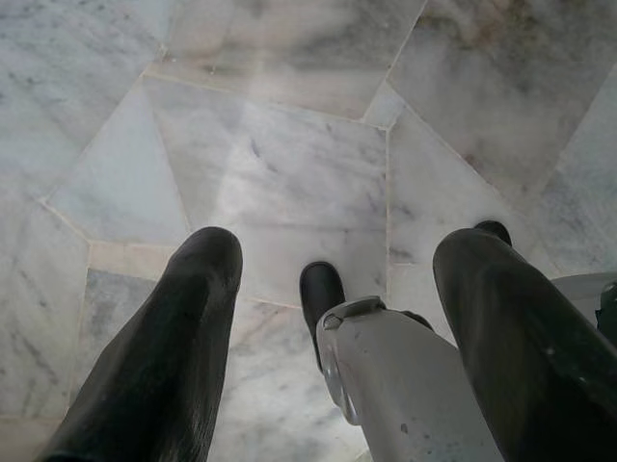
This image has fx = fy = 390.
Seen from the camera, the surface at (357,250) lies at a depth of sixty-six centimetres.
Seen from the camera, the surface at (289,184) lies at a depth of sixty-five centimetres.
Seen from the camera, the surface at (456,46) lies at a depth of sixty-three centimetres.
